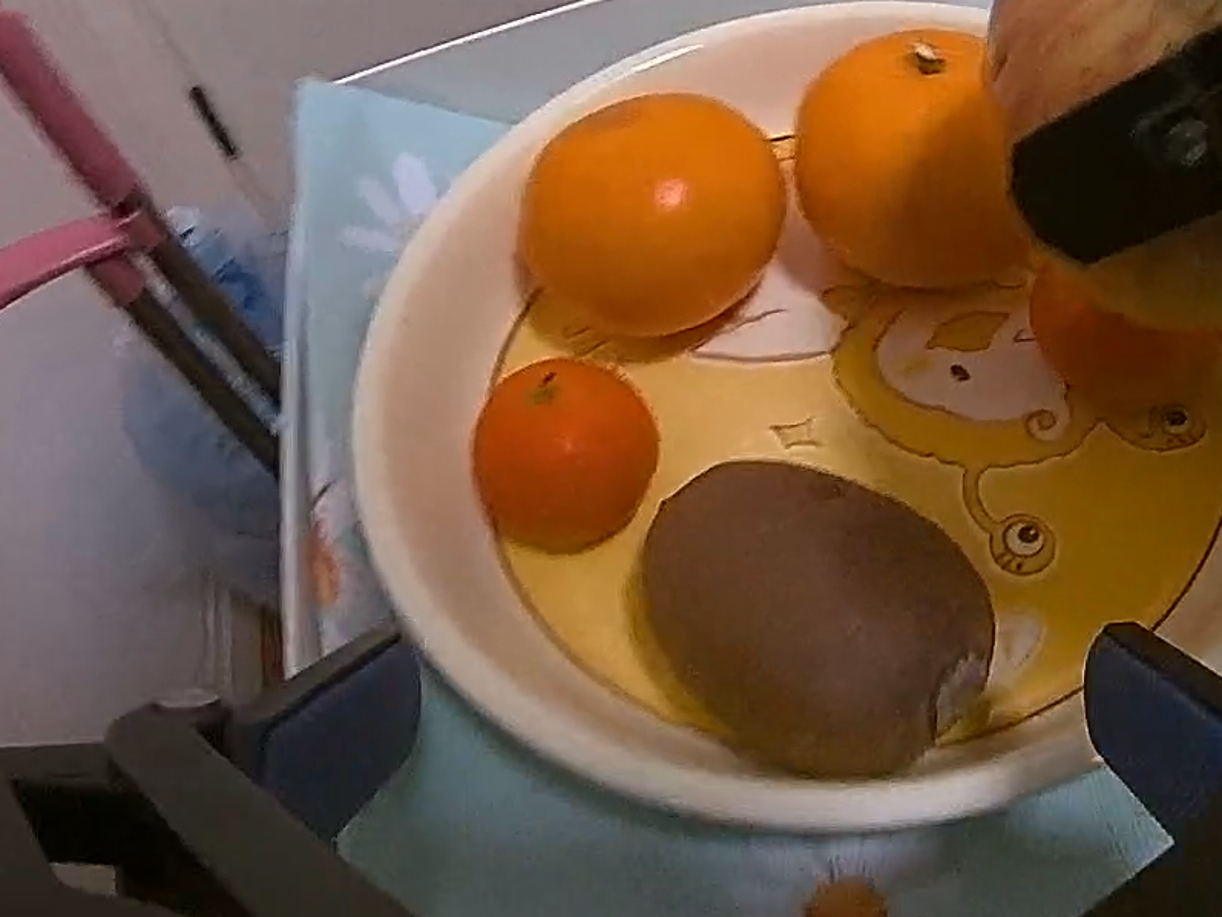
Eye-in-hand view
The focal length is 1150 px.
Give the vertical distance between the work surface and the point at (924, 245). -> about 0.026 meters
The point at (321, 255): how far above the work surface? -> about 0.032 meters
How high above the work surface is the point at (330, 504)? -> about 0.031 meters
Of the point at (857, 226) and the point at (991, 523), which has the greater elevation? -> the point at (857, 226)
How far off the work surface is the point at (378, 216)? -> about 0.021 meters
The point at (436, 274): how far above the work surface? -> about 0.023 meters
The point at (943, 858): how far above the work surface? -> about 0.000 meters
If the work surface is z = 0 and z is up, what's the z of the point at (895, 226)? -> about 0.030 meters
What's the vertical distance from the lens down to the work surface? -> about 0.206 meters
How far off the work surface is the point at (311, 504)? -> about 0.033 meters
